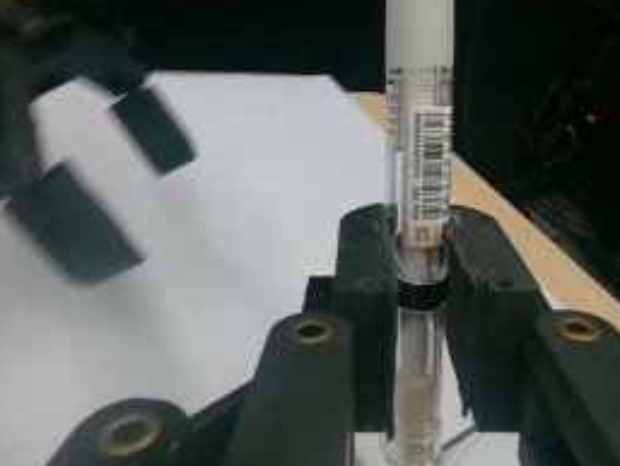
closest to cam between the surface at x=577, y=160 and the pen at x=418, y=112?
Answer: The pen at x=418, y=112.
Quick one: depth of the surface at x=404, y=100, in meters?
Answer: Around 0.083 meters.
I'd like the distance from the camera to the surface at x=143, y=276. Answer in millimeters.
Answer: Around 305 millimeters.
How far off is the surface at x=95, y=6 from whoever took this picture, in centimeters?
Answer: Around 24.2 centimeters.
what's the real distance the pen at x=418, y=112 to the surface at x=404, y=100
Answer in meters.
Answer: Around 0.003 meters.
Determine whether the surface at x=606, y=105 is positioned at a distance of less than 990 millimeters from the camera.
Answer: No.
